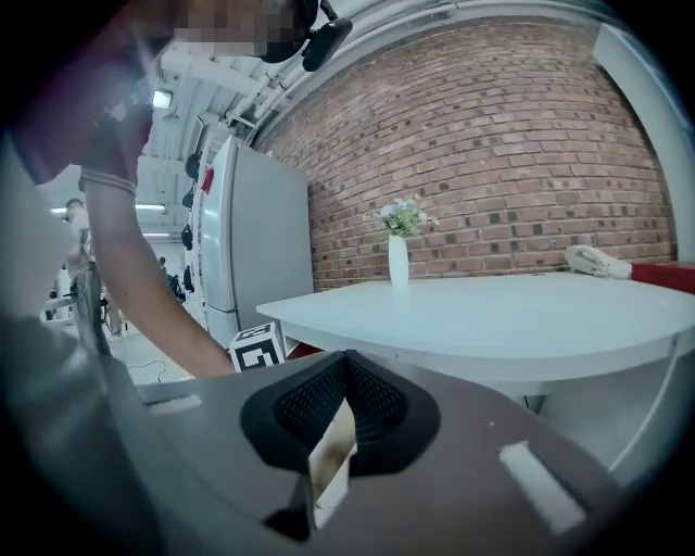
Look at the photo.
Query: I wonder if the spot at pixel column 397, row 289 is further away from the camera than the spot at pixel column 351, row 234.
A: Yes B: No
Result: B
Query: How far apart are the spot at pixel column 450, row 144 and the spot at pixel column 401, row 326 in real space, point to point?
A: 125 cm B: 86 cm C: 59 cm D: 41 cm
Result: B
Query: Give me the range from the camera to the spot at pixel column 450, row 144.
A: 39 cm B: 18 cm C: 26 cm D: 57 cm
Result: D
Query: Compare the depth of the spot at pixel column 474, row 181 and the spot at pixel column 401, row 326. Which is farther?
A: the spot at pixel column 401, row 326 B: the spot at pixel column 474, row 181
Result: B
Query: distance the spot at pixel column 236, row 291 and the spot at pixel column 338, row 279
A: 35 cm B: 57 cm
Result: B
